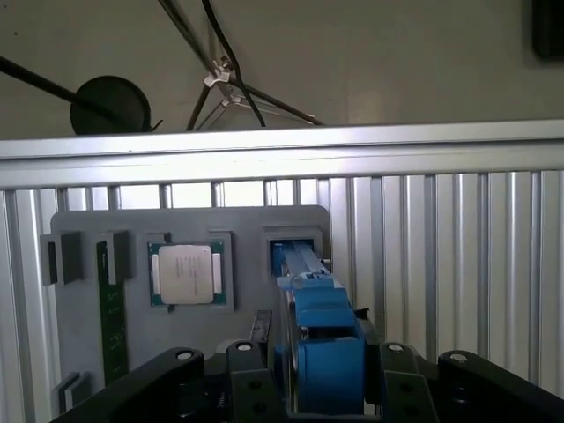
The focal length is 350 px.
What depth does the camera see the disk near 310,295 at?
The depth is 0.130 m.
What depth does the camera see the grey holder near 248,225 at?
The depth is 0.263 m.
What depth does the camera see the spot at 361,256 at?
The depth is 0.269 m.
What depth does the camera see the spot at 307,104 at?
The depth is 1.045 m.
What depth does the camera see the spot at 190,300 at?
The depth is 0.252 m.
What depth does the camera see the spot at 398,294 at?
The depth is 0.270 m.
